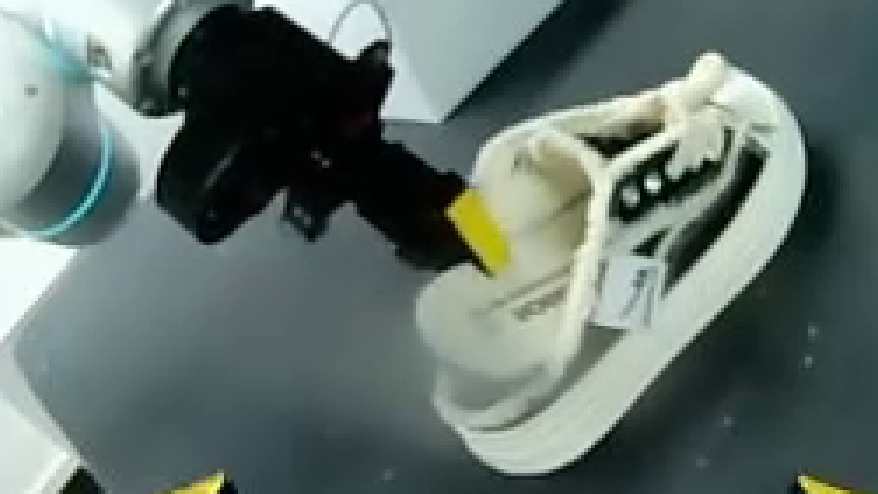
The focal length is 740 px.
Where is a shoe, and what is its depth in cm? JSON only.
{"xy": [641, 208], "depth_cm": 32.6}
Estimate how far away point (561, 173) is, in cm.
35.1
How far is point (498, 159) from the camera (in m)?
0.363
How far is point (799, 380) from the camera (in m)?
0.316
